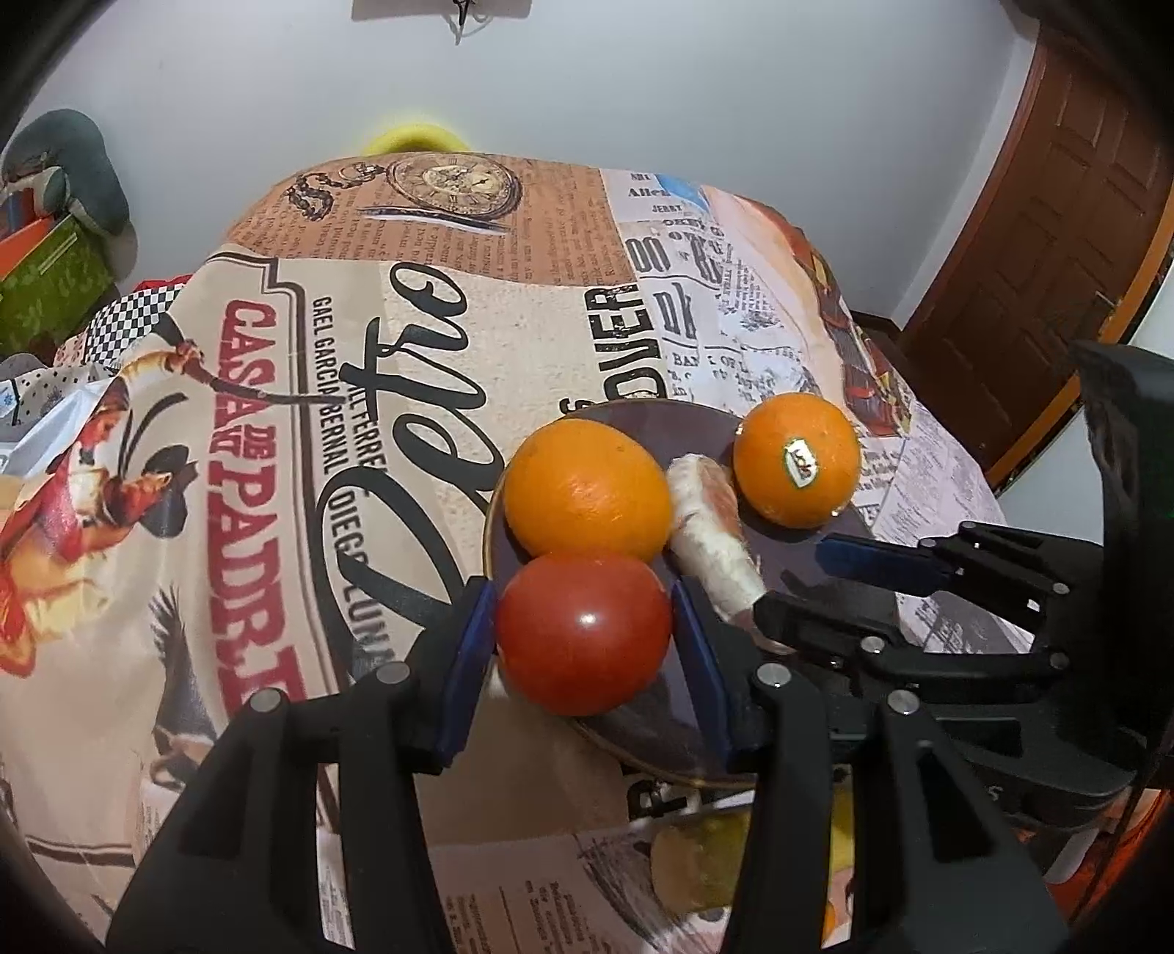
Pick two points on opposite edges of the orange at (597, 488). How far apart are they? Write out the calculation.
Physical size ~ 5.9 cm
Endpoints: (503, 484), (669, 492)
Apparent size = sqrt((669 - 503)**2 + (492 - 484)**2) = 166 px
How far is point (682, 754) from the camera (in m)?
0.12
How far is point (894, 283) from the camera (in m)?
1.60
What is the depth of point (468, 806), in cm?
11.6
